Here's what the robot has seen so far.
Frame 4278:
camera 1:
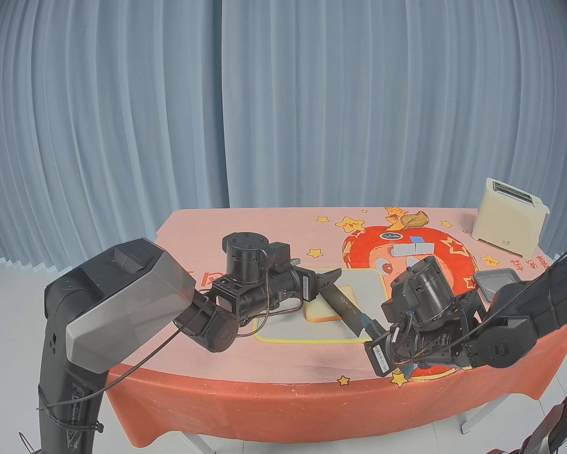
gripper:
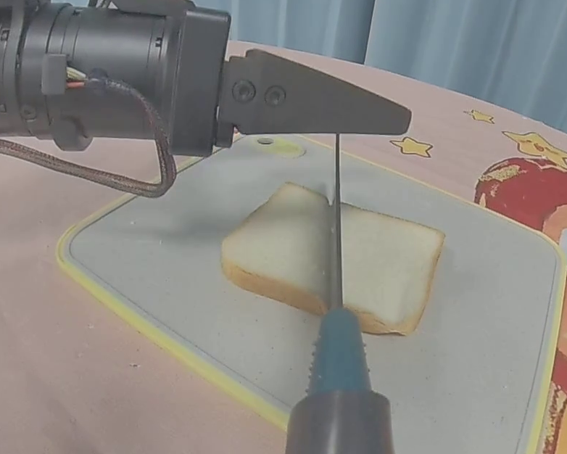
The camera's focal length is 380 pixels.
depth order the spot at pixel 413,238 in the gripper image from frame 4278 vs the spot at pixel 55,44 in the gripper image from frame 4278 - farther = The spot at pixel 413,238 in the gripper image from frame 4278.
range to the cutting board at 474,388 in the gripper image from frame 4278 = 0.133 meters.
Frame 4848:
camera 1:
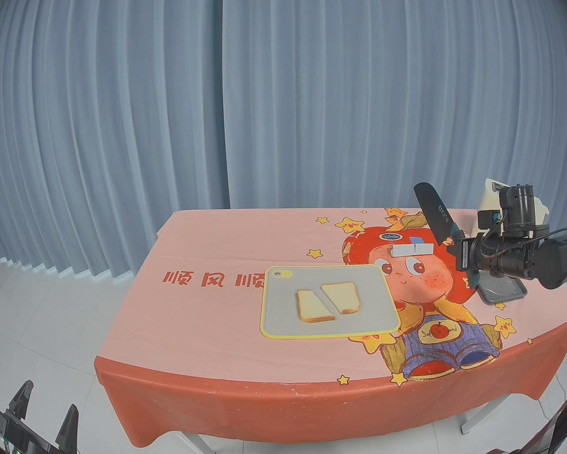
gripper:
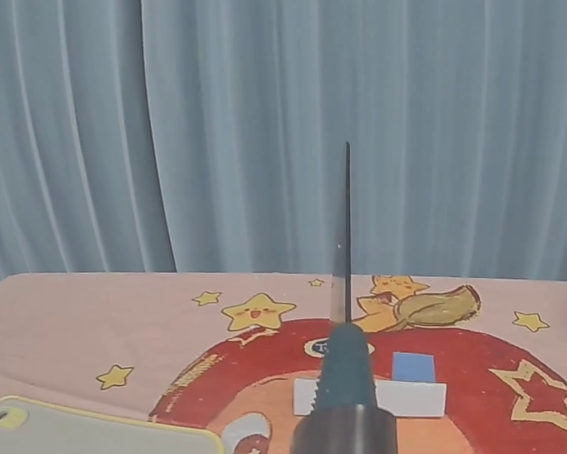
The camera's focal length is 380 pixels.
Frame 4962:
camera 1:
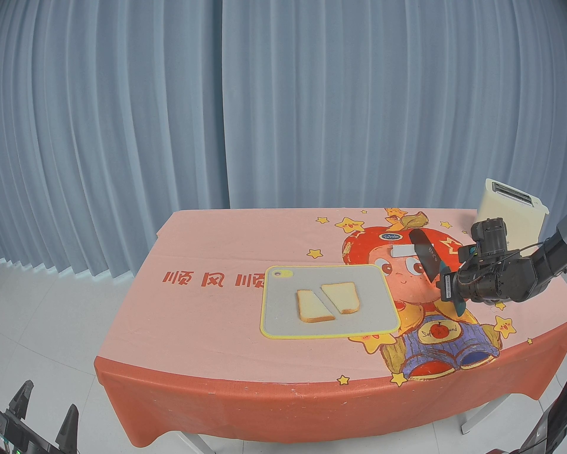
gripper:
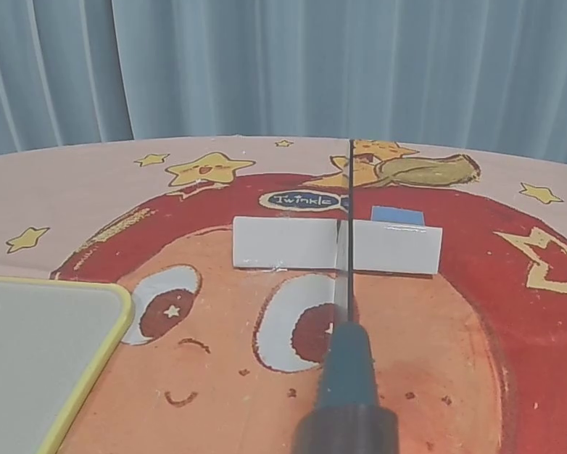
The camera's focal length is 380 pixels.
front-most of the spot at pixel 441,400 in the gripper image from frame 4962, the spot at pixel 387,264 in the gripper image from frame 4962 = The spot at pixel 441,400 in the gripper image from frame 4962.
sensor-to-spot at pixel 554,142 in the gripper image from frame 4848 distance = 0.783 meters.
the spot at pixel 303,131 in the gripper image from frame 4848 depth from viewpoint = 0.954 meters.
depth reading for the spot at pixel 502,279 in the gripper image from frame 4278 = 0.185 meters.
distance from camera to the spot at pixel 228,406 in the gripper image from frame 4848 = 0.287 meters.
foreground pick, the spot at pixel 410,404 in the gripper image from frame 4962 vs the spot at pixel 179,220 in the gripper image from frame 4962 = The spot at pixel 410,404 in the gripper image from frame 4962.
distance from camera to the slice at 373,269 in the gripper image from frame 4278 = 0.176 meters.
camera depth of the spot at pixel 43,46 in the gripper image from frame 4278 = 0.130 meters.
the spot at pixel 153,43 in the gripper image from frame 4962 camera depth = 0.864 meters.
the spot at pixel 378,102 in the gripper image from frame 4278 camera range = 0.142 meters.
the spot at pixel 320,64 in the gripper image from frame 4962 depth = 0.845 meters.
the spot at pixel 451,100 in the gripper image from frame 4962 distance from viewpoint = 0.815 meters.
